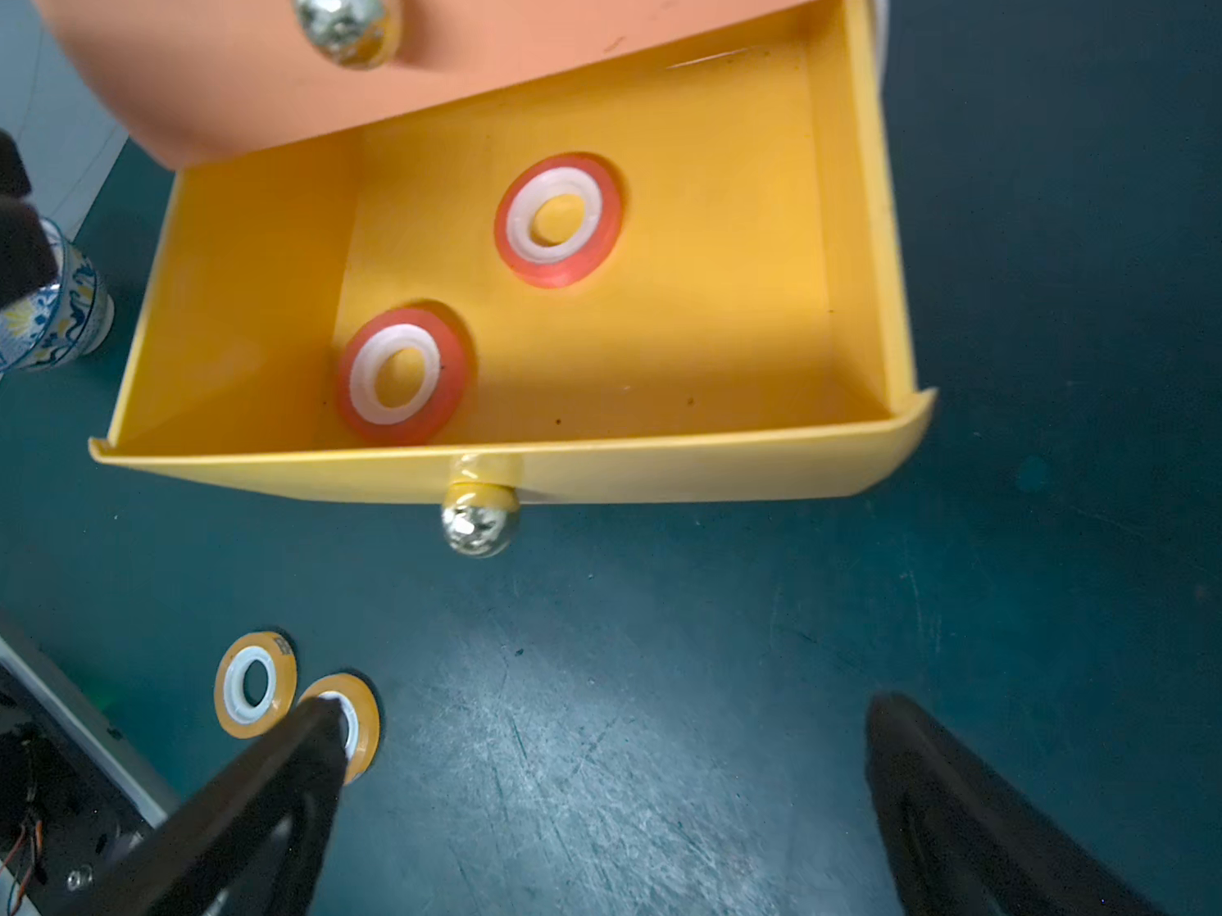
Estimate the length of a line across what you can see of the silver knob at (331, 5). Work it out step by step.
Physical size ≈ 2.1 cm
Opposite edges: (293, 5), (401, 5)
Size in pixels = 401 - 293 = 108 px
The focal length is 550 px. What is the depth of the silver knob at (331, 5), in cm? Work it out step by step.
Distance from the camera = focal length · physical size / size in pixels = 550 · 2.1 / 108 = 10.7 cm
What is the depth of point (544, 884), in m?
0.260
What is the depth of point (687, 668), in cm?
26.4
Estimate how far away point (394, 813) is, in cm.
29.0
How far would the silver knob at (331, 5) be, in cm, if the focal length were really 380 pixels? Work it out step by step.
Distance from the camera = focal length · physical size / size in pixels = 380 · 2.1 / 108 = 7.4 cm
